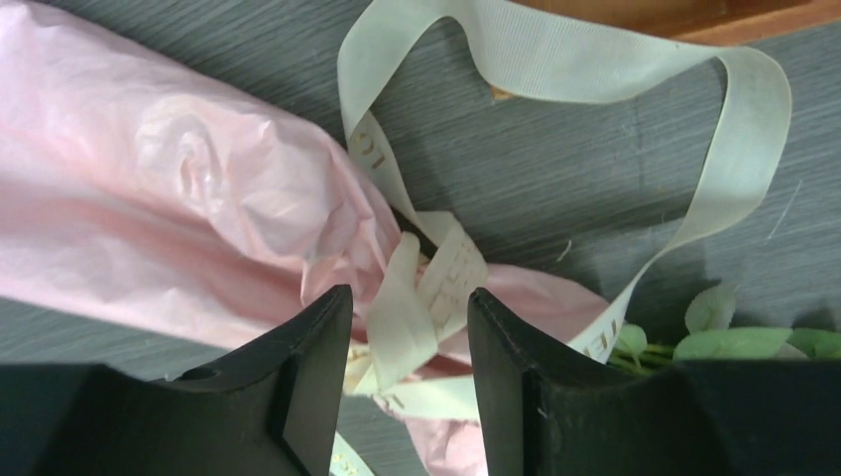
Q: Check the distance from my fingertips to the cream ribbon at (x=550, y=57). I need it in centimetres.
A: 8.9
